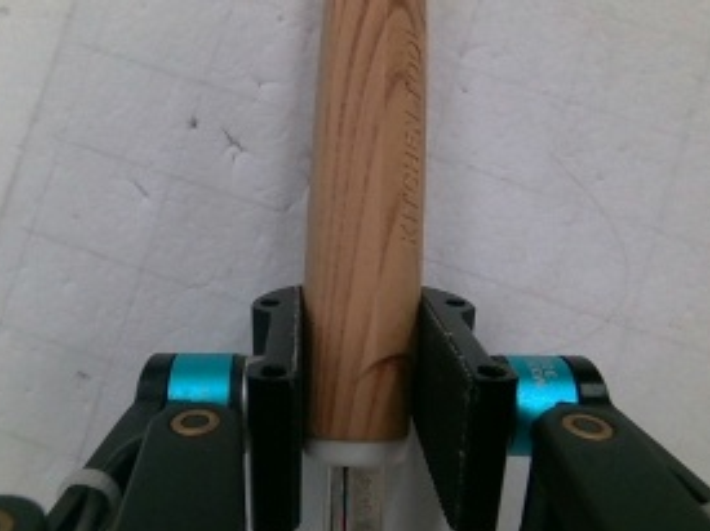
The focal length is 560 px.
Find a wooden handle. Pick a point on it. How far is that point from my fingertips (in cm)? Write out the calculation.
Where the fingertips would meet: pixel (352, 346), depth: about 11.4 cm
Wooden handle: pixel (362, 261), depth: about 7.8 cm
Forward = object depth - fingertip depth = 7.8 - 11.4 = -3.6 cm
Right of the fingertips: about -0.2 cm
Down from the fingertips: about -1.4 cm
Distance = sqrt(forward^2 + right^2 + down^2) = sqrt((-3.6)^2 + (-0.2)^2 + (-1.4)^2) = 3.9 cm
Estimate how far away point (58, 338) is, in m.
0.109
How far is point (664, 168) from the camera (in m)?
0.110
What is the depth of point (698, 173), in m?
0.110
